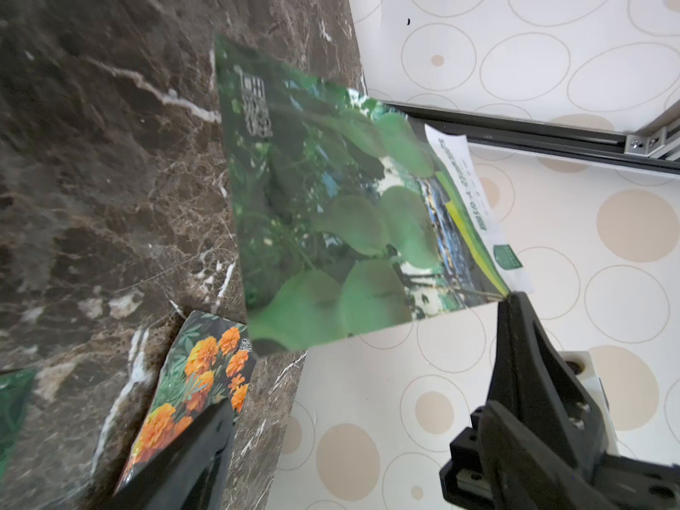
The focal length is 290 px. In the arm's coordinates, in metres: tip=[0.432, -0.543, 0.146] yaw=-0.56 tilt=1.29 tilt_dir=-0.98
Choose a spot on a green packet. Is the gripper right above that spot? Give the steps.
Green packet: at (336, 232)
Spot straight below the gripper: (72, 313)
Offset right in the picture ~ 0.047 m
Offset up in the picture ~ 0.030 m
Picture right, in the arm's axes = (cos(yaw), sin(yaw)) = (cos(-0.56), sin(-0.56)) = (0.847, -0.531)
Picture up, in the arm's axes = (-sin(yaw), cos(yaw)) = (0.531, 0.847)
Move = offset right * picture right + offset up * picture up = 0.047 * (0.847, -0.531) + 0.030 * (0.531, 0.847) = (0.056, 0.000) m
Target = tip + move = (0.432, -0.543) + (0.056, 0.000) = (0.488, -0.543) m
Length of the move = sqrt(0.056**2 + 0.000**2) = 0.056 m
Lined up (within 0.02 m)? 0.056 >= 0.02, so no
